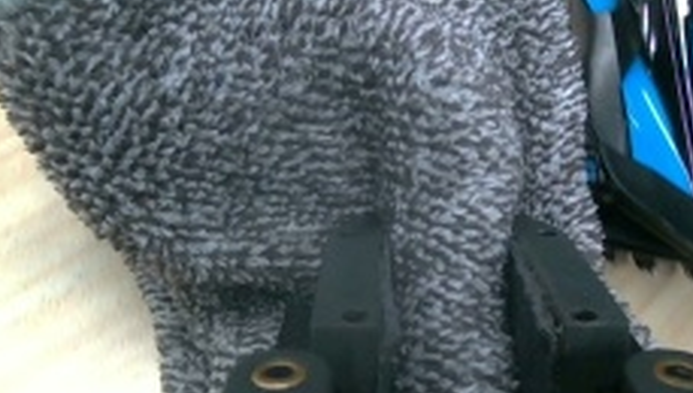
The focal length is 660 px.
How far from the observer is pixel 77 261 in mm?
123

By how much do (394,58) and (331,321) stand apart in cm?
3.8

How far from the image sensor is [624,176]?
105 mm

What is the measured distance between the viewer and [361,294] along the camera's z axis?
77 mm

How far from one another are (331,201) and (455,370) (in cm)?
3.0

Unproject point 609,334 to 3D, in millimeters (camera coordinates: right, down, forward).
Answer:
(29, 15, 70)

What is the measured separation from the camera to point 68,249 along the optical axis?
4.87 inches

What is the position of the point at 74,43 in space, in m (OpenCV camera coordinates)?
(-0.036, -0.020, 0.089)

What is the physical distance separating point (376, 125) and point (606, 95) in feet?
0.146

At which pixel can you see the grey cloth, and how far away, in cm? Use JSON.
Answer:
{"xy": [298, 95], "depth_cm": 9.3}

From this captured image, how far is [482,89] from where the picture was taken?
0.091m

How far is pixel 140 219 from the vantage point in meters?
0.093

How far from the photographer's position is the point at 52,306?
4.68 inches

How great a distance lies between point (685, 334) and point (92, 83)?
11.8 cm

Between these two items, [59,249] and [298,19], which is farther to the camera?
[59,249]

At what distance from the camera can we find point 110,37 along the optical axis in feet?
0.295

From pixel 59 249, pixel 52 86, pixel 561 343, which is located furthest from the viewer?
pixel 59 249

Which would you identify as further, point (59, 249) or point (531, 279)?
point (59, 249)
